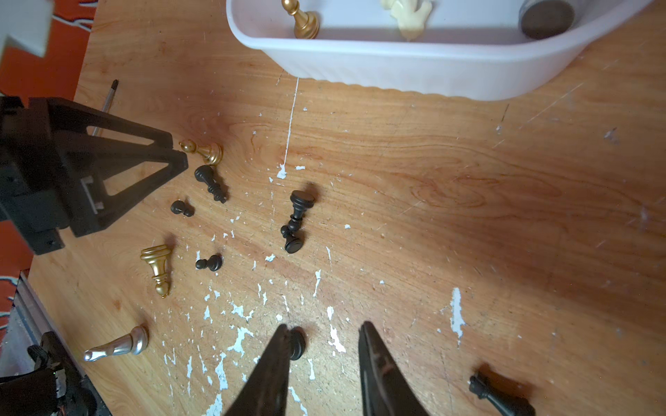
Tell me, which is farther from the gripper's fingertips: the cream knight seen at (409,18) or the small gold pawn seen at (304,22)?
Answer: small gold pawn
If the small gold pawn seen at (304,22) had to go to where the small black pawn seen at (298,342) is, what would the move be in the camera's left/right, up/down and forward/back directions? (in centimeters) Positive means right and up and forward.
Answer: (0, -26, -2)
